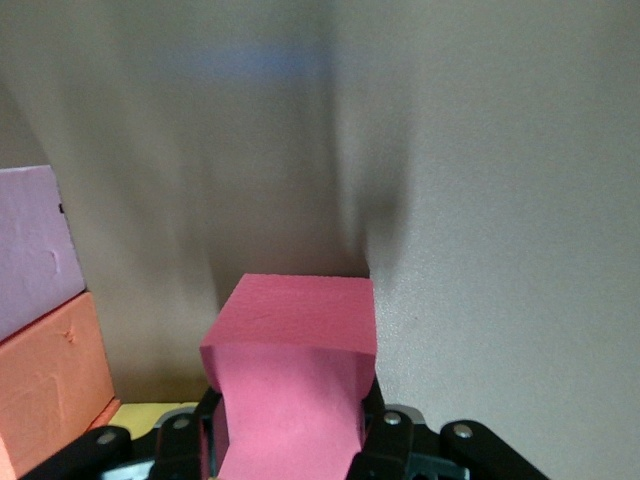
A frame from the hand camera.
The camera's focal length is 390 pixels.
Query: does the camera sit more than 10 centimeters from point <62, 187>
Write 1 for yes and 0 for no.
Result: 1
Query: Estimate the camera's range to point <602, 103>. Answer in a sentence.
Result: The depth at point <602, 103> is 15.7 centimeters.
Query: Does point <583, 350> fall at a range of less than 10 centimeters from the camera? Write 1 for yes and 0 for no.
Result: 0
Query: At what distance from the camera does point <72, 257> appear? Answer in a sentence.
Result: The depth of point <72, 257> is 17.7 centimeters.
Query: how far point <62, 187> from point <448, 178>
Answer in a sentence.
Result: Point <62, 187> and point <448, 178> sit about 17.1 centimeters from each other.
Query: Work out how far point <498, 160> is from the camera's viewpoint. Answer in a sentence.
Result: Point <498, 160> sits 16.4 centimeters from the camera.
